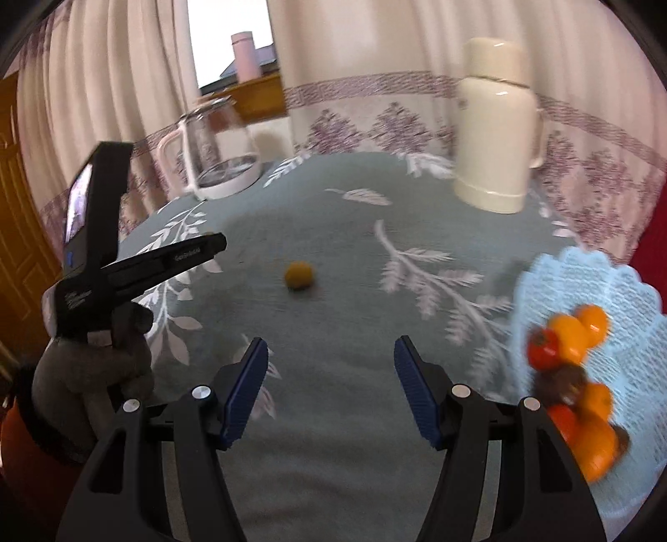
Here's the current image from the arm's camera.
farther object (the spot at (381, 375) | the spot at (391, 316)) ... spot at (391, 316)
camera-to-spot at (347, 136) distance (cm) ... 53.4
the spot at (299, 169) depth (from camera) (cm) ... 46.9
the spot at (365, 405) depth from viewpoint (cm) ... 15.0
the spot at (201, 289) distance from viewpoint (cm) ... 25.8
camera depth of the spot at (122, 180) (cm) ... 11.1
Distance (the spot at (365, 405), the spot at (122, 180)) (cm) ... 21.2
